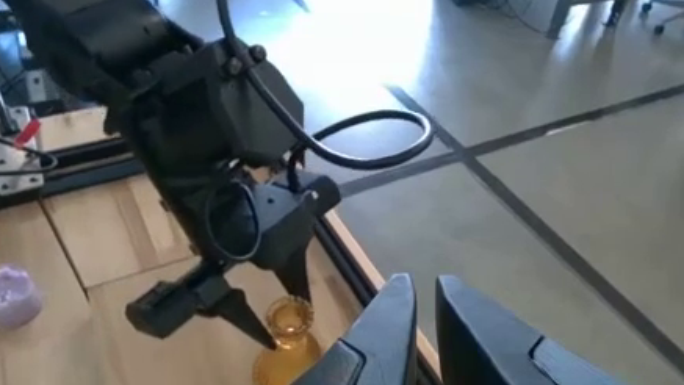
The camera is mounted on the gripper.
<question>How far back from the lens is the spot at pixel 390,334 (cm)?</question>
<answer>7.6 cm, roughly.</answer>
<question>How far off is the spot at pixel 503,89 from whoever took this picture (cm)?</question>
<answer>About 266.6 cm.</answer>
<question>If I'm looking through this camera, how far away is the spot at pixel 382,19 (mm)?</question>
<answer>3266 mm from the camera.</answer>
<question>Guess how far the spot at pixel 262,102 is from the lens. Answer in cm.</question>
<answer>It's roughly 31.7 cm from the lens.</answer>
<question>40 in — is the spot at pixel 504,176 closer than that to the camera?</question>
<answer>No.</answer>
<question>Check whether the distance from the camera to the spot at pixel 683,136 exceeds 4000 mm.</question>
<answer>No.</answer>
